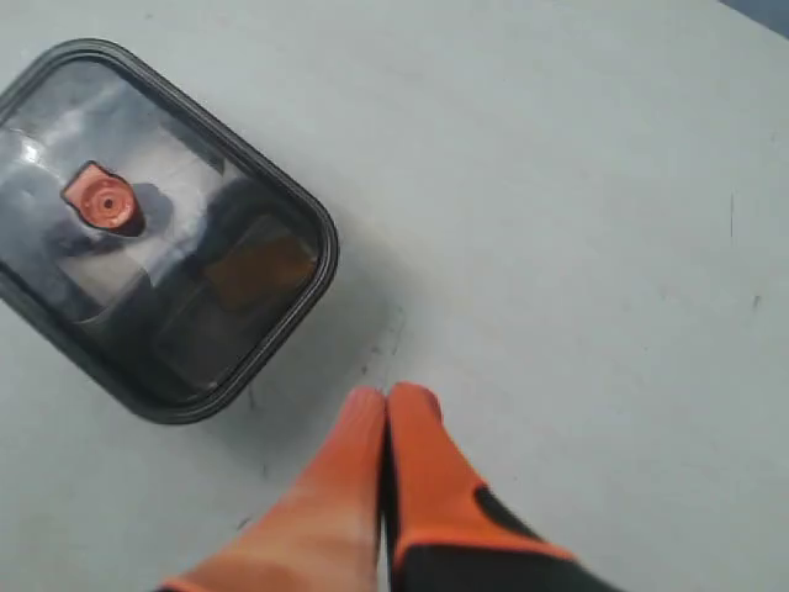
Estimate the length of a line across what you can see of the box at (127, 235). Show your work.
Physical size ≈ 14.8 cm
Edge pixels: (45, 338), (220, 122)
Apparent size = √((220 - 45)² + (338 - 122)²) = 278 px
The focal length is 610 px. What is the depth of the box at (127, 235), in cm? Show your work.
Distance from the camera = focal length × physical size / apparent size = 610 × 14.8 / 278 = 32.5 cm
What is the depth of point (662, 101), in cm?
41.9
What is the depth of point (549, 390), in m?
0.387
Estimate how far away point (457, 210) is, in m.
0.409
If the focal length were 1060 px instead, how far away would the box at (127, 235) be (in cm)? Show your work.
Distance from the camera = focal length × physical size / apparent size = 1060 × 14.8 / 278 = 56.4 cm
